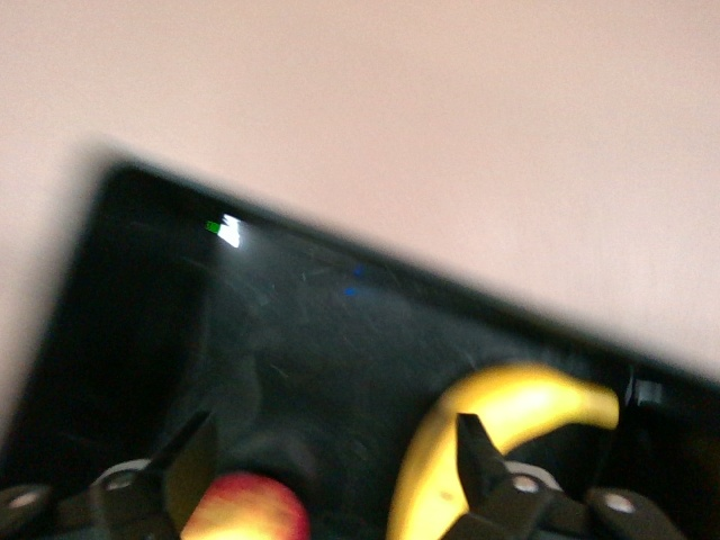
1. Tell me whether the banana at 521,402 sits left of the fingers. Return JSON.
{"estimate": false}
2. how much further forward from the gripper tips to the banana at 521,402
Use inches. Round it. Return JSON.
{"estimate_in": 3}
